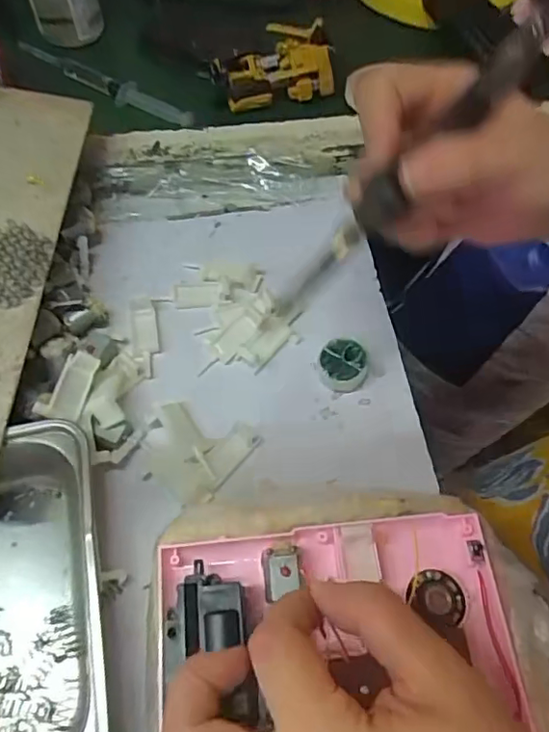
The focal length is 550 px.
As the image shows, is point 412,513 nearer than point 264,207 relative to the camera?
Yes

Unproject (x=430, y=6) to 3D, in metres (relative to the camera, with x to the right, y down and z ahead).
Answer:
(0.157, -0.362, 0.549)

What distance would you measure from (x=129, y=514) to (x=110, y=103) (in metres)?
0.361

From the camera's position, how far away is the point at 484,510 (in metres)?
0.431

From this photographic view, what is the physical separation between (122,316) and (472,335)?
1.376ft

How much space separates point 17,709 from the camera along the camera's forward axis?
267 mm

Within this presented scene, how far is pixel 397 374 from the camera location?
0.367 metres

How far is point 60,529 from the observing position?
31.0cm

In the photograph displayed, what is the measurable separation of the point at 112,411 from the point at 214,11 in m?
0.471

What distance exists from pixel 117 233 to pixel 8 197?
3.40 inches

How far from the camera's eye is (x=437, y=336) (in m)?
0.629

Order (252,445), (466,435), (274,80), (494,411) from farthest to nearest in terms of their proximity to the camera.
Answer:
(466,435) > (494,411) > (274,80) > (252,445)

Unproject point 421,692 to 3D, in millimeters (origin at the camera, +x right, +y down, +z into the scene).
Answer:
(48, 106, 178)

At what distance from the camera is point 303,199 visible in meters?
0.437

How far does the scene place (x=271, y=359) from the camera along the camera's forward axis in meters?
0.368

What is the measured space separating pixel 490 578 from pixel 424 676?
0.106 metres

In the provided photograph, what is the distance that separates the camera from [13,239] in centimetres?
33.8

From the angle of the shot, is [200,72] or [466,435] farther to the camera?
[466,435]

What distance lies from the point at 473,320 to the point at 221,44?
409 mm

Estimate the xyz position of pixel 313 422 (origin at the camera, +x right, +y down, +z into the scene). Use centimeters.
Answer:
(2.5, 3.6, 35.0)

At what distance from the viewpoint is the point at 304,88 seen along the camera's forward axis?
19.17 inches

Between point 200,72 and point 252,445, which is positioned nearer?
point 252,445

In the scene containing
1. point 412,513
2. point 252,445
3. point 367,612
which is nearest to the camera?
point 367,612
